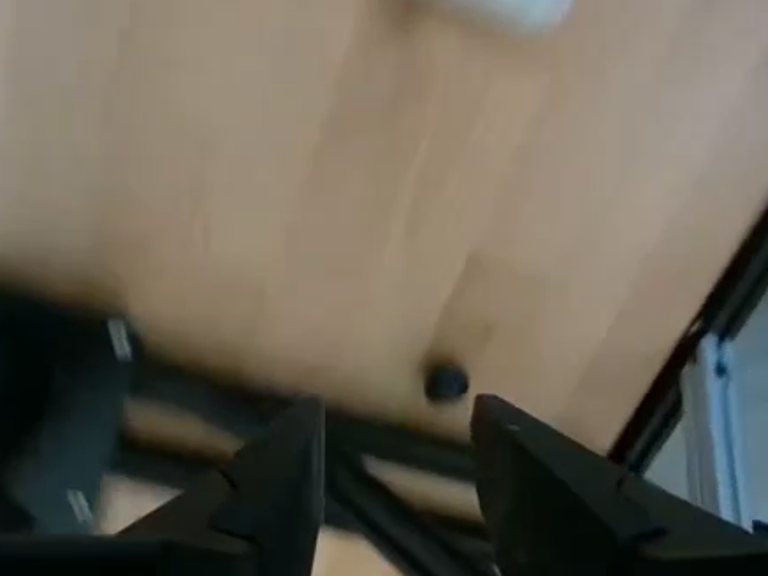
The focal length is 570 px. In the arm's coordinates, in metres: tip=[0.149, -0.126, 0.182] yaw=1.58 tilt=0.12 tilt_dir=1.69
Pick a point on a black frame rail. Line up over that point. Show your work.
Black frame rail: pixel (747, 301)
Spot straight below the gripper: (304, 234)
Error right in the image ≈ 0.256 m
Error up in the image ≈ -0.042 m
Image right, in the arm's axes = (cos(yaw), sin(yaw)) = (cos(1.58), sin(1.58)) = (-0.009, 1.000)
Image up, in the arm's axes = (-sin(yaw), cos(yaw)) = (-1.000, -0.009)
Move = error right × image right + error up × image up = 0.256 × (-0.009, 1.000) + (-0.042) × (-1.000, -0.009) = (0.040, 0.256) m
New position = tip + move = (0.149, -0.126) + (0.040, 0.256) = (0.189, 0.130) m
Length of the move = √(0.040² + 0.256²) = 0.259 m
Lined up already (within 0.02 m)? 0.259 ≥ 0.02, so no
